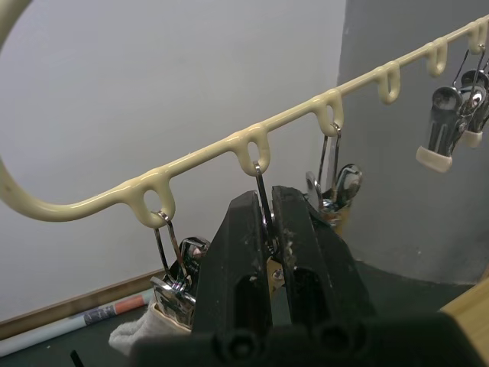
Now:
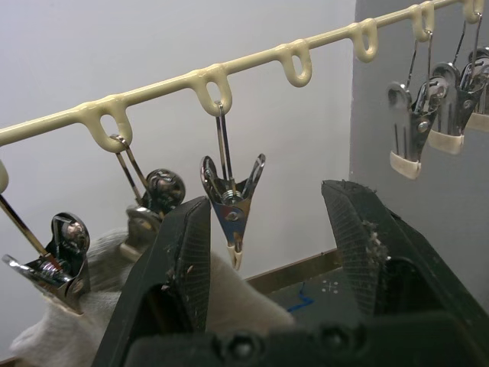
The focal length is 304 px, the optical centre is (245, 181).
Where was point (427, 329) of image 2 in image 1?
on the gripper
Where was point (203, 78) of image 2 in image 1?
moved
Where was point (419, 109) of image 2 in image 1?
moved
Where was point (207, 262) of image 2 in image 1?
on the gripper
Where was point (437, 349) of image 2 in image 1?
on the gripper
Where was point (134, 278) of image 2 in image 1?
on the gripper
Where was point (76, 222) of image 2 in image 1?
moved
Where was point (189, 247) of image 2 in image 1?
on the gripper
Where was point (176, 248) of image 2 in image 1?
on the gripper
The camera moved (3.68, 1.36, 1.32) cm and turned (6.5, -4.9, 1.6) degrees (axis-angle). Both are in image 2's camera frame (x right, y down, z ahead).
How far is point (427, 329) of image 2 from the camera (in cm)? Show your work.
In image 1: it moves with the camera, so can't triangulate
Estimated depth ~ 5.2 cm
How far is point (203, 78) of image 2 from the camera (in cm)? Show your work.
In image 1: it moved, so can't triangulate
Estimated depth ~ 13.8 cm
